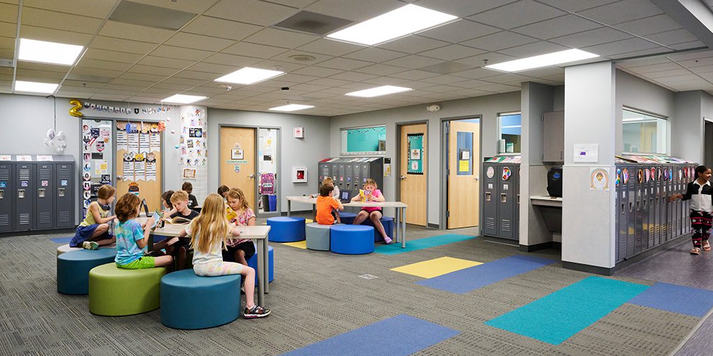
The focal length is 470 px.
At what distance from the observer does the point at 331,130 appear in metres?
13.0

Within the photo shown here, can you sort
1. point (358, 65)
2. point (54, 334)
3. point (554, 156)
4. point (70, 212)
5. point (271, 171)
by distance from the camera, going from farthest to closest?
point (271, 171) > point (70, 212) > point (554, 156) > point (358, 65) > point (54, 334)

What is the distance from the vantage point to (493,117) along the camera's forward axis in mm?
8817

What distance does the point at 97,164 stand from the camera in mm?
9568

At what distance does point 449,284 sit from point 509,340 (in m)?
1.72

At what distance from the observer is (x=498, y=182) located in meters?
8.38

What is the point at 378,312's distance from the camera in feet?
14.1

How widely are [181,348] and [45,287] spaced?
2.64m

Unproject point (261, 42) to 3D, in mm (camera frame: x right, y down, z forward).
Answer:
(-1052, -1502, 5222)

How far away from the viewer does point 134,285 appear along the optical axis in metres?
4.11

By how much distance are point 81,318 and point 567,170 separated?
19.2ft

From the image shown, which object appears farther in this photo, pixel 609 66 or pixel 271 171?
pixel 271 171

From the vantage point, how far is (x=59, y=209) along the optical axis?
8837mm

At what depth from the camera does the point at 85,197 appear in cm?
932

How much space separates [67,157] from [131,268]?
245 inches

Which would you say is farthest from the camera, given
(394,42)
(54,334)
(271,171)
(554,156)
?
(271,171)

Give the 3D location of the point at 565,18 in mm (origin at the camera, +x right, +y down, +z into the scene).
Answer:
(1903, -1455, 4407)

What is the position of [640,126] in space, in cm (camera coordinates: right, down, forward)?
(501, -91, 856)

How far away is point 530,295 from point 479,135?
503 cm

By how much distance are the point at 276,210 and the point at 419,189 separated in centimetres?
387

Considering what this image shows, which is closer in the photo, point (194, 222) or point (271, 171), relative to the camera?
point (194, 222)

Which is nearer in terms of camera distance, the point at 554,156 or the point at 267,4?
the point at 267,4

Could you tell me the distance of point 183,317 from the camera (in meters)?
3.79
